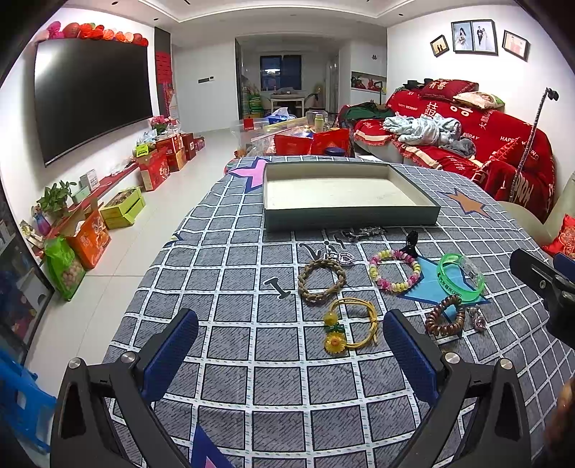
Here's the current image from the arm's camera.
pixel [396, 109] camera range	2.310 meters
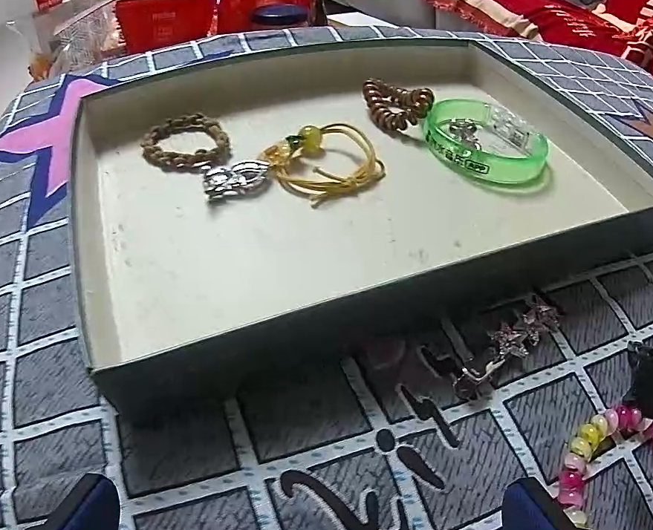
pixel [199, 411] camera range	0.140 meters
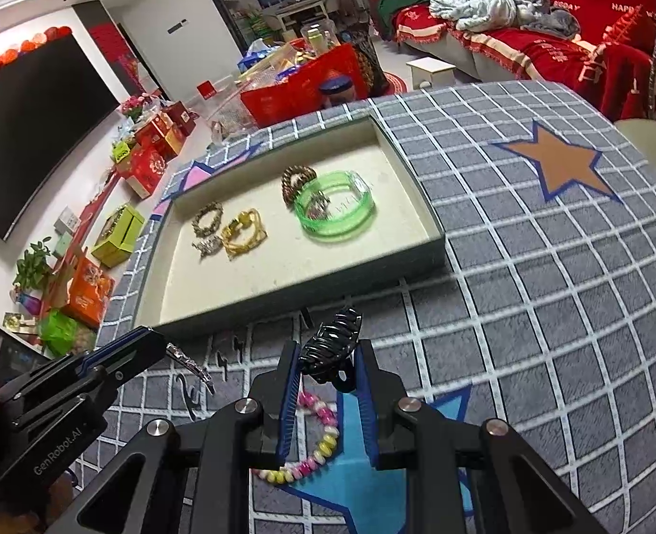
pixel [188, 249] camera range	0.329 meters
